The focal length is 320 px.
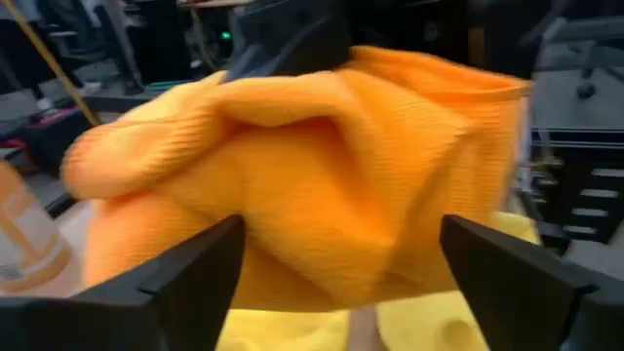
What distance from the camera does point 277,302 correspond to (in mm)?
122

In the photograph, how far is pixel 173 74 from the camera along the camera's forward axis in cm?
422.4

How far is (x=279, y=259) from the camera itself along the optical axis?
0.113 metres

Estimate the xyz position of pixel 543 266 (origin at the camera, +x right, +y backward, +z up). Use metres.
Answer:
(0.049, -0.067, -0.019)

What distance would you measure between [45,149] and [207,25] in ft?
10.287

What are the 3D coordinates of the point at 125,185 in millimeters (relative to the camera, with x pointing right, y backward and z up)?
(-61, -101, -2)

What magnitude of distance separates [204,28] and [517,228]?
5184 mm

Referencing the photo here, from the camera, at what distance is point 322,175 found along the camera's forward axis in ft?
0.353

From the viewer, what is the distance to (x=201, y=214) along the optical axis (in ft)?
0.355

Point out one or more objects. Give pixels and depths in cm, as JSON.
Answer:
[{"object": "towel", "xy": [322, 175], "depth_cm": 10.8}]

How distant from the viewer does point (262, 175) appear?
0.350 feet

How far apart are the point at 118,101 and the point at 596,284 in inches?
183.28

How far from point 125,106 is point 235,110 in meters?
4.294

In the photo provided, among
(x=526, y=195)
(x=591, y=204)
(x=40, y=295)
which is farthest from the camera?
(x=591, y=204)

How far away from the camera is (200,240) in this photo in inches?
3.29

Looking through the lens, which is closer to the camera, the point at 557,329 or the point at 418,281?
the point at 557,329

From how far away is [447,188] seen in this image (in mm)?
113

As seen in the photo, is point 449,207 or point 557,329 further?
point 449,207
